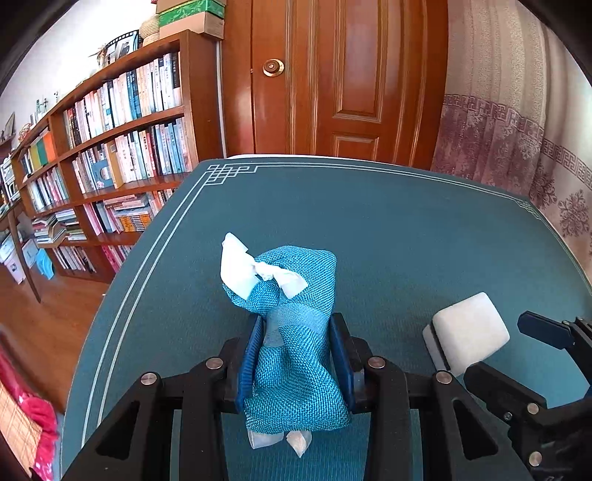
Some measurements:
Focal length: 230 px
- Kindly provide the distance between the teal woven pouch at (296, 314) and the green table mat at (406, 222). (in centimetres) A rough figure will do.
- approx 19 cm
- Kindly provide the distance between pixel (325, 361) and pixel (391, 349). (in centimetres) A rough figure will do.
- approx 7 cm
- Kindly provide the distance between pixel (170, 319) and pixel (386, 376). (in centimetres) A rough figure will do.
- approx 15 cm
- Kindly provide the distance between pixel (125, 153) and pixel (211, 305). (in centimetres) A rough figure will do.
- approx 88 cm
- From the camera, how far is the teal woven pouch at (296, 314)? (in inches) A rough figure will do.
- 4 in, roughly.
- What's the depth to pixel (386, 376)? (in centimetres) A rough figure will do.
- Roughly 7 cm.
